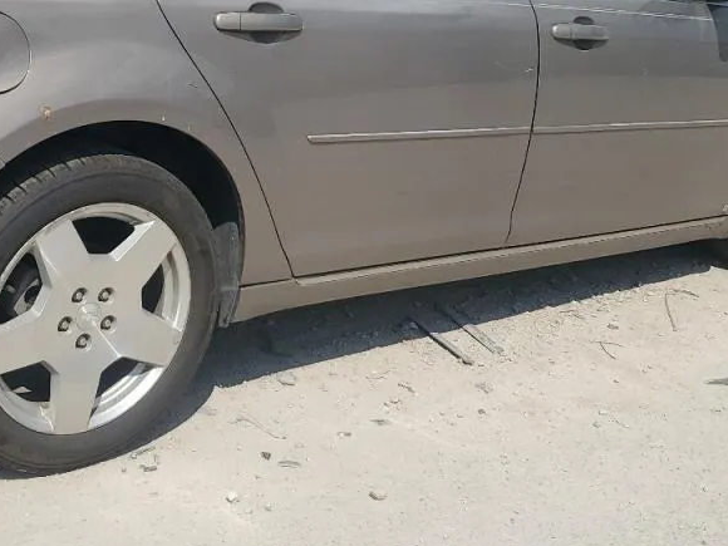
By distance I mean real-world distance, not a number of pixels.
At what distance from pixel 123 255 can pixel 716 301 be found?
2.73 m

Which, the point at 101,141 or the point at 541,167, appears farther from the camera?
the point at 541,167

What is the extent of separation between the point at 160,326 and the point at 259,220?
391mm

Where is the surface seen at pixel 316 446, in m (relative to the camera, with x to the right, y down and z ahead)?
(-0.13, 0.46, 3.70)

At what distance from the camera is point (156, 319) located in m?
3.36

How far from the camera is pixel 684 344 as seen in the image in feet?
15.7

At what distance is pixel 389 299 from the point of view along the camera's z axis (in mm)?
4796

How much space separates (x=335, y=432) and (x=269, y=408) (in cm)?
21

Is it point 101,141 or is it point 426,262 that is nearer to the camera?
point 101,141

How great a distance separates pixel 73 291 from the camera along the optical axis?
3.16m

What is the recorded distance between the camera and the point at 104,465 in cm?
345

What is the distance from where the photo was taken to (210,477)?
137 inches

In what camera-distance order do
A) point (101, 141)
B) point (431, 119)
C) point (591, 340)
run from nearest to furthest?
point (101, 141)
point (431, 119)
point (591, 340)

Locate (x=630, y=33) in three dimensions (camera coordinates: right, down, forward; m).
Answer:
(0.84, -0.76, 4.38)

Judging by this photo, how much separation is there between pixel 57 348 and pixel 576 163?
1891 mm

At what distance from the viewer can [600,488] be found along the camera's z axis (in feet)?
12.2

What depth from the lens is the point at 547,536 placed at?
344 centimetres

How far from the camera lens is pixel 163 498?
3.34m

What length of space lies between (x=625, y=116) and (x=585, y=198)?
0.96 feet

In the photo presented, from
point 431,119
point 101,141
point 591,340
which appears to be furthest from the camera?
point 591,340

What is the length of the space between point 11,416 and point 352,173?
113 cm

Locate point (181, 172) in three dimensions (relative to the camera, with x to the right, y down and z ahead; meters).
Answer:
(-0.46, -0.25, 3.41)

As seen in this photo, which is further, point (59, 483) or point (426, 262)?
point (426, 262)
